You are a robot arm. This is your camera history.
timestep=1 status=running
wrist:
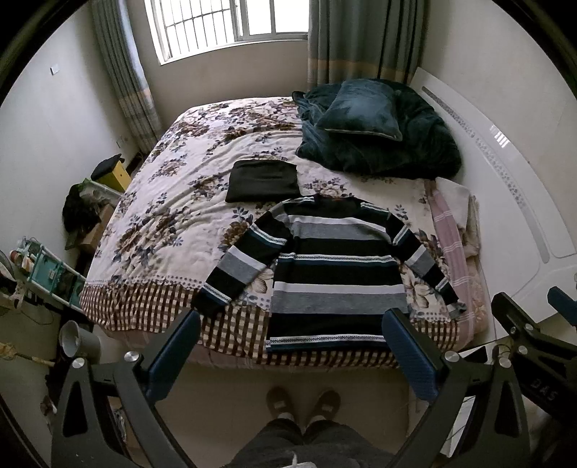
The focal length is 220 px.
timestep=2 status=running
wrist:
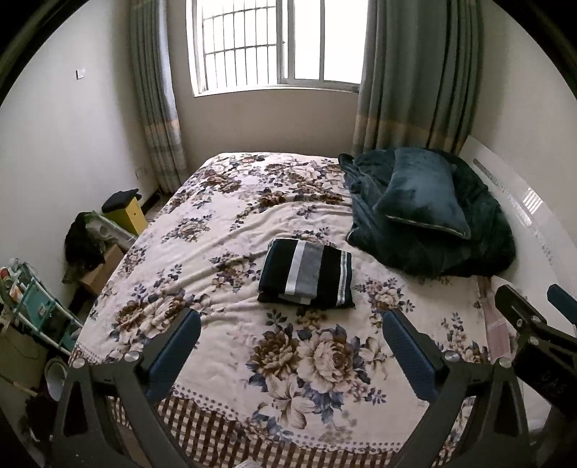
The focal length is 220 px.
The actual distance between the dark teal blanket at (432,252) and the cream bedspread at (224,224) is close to eighty-nine centimetres.
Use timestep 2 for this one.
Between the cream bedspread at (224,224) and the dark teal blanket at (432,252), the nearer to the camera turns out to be the dark teal blanket.
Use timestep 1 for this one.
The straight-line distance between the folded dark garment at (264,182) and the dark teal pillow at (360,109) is fifty-eight centimetres.
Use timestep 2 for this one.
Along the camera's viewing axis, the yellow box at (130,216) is one hundred thirty-seven centimetres out.
